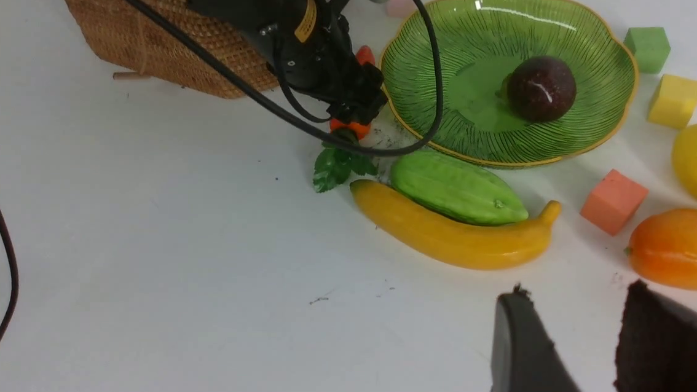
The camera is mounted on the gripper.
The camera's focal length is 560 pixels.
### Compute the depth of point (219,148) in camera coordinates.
That's 58cm.

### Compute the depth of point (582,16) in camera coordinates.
That's 59cm.

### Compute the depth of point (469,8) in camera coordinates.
That's 63cm.

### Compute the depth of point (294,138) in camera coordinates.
That's 58cm.

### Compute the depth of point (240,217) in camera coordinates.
That's 53cm.

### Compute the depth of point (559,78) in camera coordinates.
That's 52cm.

